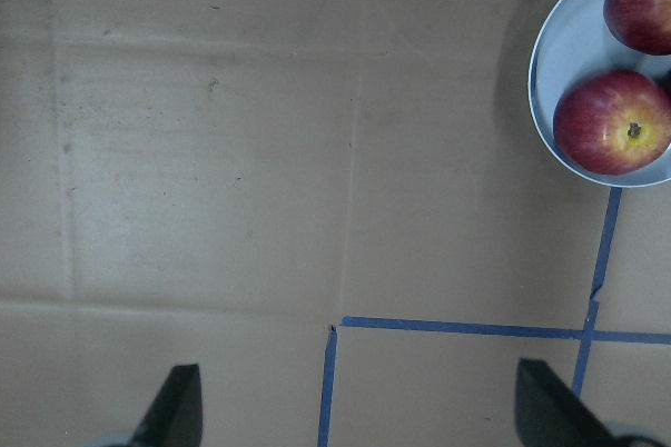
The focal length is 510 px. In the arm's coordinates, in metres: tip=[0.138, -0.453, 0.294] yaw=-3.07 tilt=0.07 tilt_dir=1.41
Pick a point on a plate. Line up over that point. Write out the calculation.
Plate: pixel (575, 46)
Going straight down, the gripper lands at: (337, 200)
Offset right in the picture ≈ 0.194 m
Offset up in the picture ≈ 0.127 m
Picture right, in the arm's axes = (cos(yaw), sin(yaw)) = (cos(-3.07), sin(-3.07)) = (-0.997, -0.072)
Picture up, in the arm's axes = (-sin(yaw), cos(yaw)) = (0.072, -0.997)
Move = offset right * picture right + offset up * picture up = 0.194 * (-0.997, -0.072) + 0.127 * (0.072, -0.997) = (-0.184, -0.141) m
Goal = tip + move = (0.138, -0.453) + (-0.184, -0.141) = (-0.046, -0.594) m
Distance to move = sqrt((-0.184)^2 + (-0.141)^2) = 0.232 m
Already lined up (within 0.02 m)? 0.232 >= 0.02, so no
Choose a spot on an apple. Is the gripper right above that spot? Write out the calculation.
Apple: pixel (612, 118)
Going straight down, the gripper lands at: (337, 200)
Offset right in the picture ≈ 0.194 m
Offset up in the picture ≈ 0.071 m
Picture right, in the arm's axes = (cos(yaw), sin(yaw)) = (cos(-3.07), sin(-3.07)) = (-0.997, -0.072)
Picture up, in the arm's axes = (-sin(yaw), cos(yaw)) = (0.072, -0.997)
Move = offset right * picture right + offset up * picture up = 0.194 * (-0.997, -0.072) + 0.071 * (0.072, -0.997) = (-0.188, -0.085) m
Goal = tip + move = (0.138, -0.453) + (-0.188, -0.085) = (-0.050, -0.538) m
Distance to move = sqrt((-0.188)^2 + (-0.085)^2) = 0.206 m
Lined up (within 0.02 m)? 0.206 >= 0.02, so no
